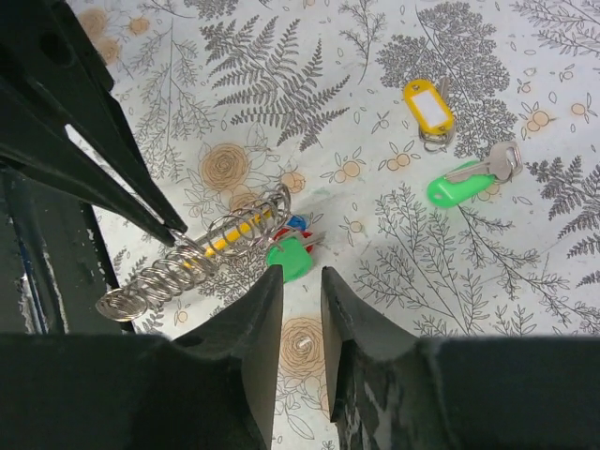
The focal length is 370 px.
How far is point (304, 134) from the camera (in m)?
0.28
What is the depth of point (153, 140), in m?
0.30
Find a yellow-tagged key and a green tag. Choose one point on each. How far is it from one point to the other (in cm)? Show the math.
Yellow-tagged key: pixel (429, 110), depth ≈ 25.8 cm
Green tag: pixel (444, 194), depth ≈ 23.6 cm
Difference across the image ≈ 6.2 cm
Depth difference = 25.8 - 23.6 = 2.2 cm
Distance = √(difference across the image² + depth difference²) = √(6.2² + 2.2²) = 6.6 cm
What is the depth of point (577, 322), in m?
0.21
